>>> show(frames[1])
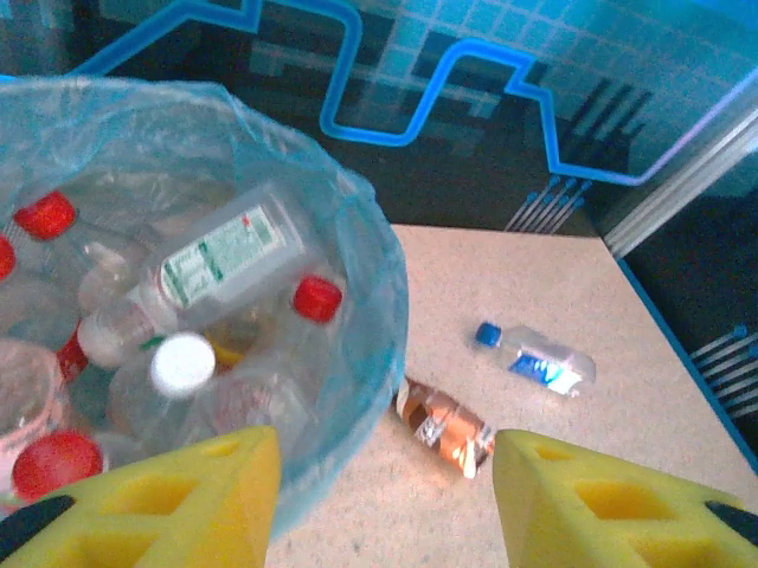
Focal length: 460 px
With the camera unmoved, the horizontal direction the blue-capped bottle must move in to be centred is left.
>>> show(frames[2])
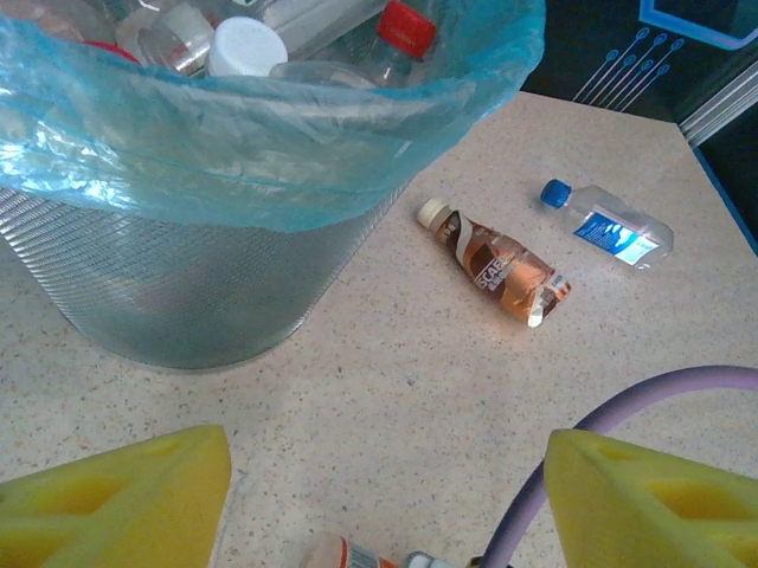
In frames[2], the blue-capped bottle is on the right.
